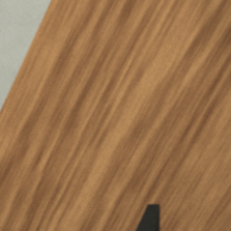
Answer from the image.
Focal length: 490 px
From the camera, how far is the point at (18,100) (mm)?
265
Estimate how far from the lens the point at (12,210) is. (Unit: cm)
28.9
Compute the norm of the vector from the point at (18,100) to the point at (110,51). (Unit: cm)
5.5
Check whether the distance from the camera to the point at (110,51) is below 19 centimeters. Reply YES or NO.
NO.
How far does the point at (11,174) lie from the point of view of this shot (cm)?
28.1
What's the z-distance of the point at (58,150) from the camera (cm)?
27.1
